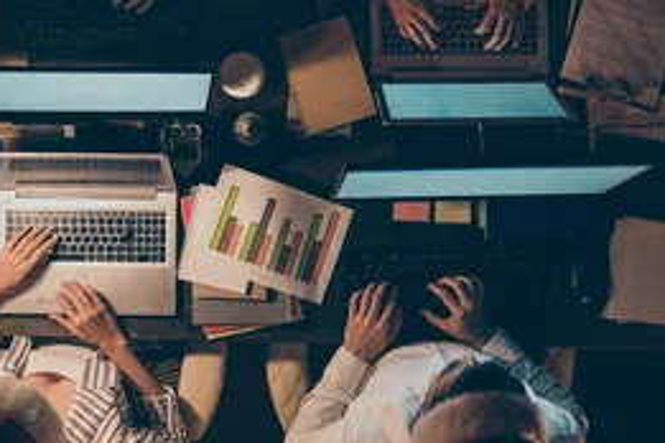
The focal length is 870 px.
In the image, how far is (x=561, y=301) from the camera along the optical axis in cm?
235

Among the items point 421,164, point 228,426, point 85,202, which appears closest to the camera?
point 421,164

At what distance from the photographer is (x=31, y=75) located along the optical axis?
1.82 metres

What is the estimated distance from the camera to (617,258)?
7.69ft

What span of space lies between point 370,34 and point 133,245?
819 millimetres

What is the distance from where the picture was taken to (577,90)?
2289 mm

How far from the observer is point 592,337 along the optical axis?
7.78 ft

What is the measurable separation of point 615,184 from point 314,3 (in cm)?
90

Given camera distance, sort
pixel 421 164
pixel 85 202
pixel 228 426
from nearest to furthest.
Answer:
pixel 421 164, pixel 85 202, pixel 228 426

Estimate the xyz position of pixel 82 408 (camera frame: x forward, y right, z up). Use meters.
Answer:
(2.24, -0.64, -0.47)

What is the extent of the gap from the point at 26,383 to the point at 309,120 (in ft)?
3.04

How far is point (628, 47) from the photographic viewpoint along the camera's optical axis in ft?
7.54

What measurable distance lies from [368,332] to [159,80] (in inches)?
34.4

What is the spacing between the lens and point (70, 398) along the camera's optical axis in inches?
89.4

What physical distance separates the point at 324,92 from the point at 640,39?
85 cm

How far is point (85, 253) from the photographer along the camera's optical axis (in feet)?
7.30

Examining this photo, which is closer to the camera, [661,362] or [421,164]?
[421,164]

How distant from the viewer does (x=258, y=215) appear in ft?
7.30

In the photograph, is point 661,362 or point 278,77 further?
point 661,362

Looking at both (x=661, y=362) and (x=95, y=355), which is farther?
(x=661, y=362)

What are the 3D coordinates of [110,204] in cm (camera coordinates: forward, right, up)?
(219, -56, 4)

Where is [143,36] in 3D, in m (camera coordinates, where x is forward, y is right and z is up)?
(2.22, -0.49, 0.48)

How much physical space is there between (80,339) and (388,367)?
818mm
